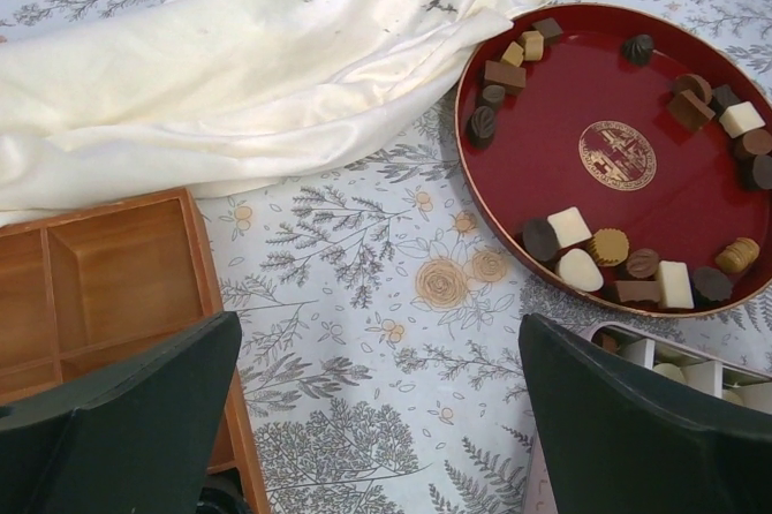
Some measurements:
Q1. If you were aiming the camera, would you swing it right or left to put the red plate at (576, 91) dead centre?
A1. Right

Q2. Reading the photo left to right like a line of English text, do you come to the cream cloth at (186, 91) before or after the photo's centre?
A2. Before

